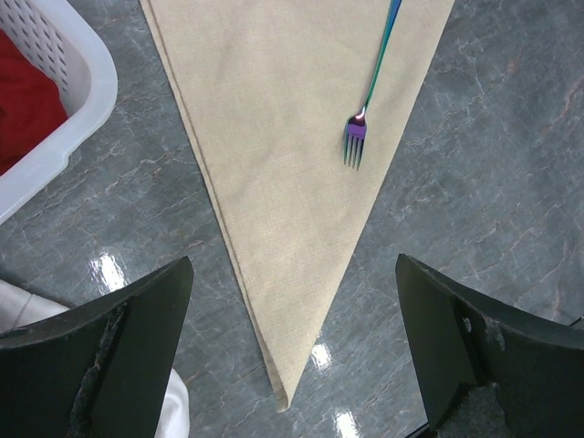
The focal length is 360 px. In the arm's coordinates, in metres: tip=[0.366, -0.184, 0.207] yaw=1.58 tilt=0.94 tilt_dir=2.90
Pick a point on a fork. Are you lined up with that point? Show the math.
Fork: at (356, 128)
Going straight down, the gripper lands at: (226, 244)
Gap right in the image ≈ 0.131 m
Gap up in the image ≈ 0.118 m
Image right, in the arm's axes = (cos(yaw), sin(yaw)) = (cos(1.58), sin(1.58)) = (-0.009, 1.000)
Image up, in the arm's axes = (-sin(yaw), cos(yaw)) = (-1.000, -0.009)
Move = gap right × image right + gap up × image up = 0.131 × (-0.009, 1.000) + 0.118 × (-1.000, -0.009) = (-0.119, 0.130) m
Target = tip + move = (0.366, -0.184) + (-0.119, 0.130) = (0.247, -0.054) m
Length of the move = √((-0.119)² + 0.130²) = 0.176 m
Lined up (within 0.02 m)? 0.176 ≥ 0.02, so no
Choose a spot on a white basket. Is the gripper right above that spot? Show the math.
White basket: at (49, 32)
Going straight down, the gripper lands at: (226, 244)
Gap right in the image ≈ -0.118 m
Gap up in the image ≈ 0.130 m
Image right, in the arm's axes = (cos(yaw), sin(yaw)) = (cos(1.58), sin(1.58)) = (-0.009, 1.000)
Image up, in the arm's axes = (-sin(yaw), cos(yaw)) = (-1.000, -0.009)
Move = gap right × image right + gap up × image up = -0.118 × (-0.009, 1.000) + 0.130 × (-1.000, -0.009) = (-0.129, -0.119) m
Target = tip + move = (0.366, -0.184) + (-0.129, -0.119) = (0.237, -0.303) m
Length of the move = √((-0.129)² + (-0.119)²) = 0.176 m
Lined up (within 0.02 m)? 0.176 ≥ 0.02, so no
